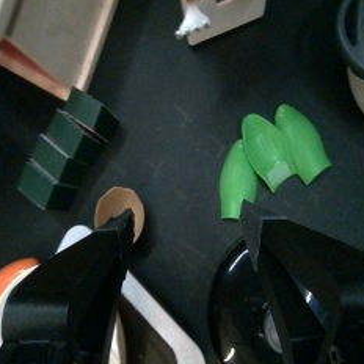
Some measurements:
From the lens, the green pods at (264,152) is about 21.3 cm away.
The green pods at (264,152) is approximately 3.2 cm in width.
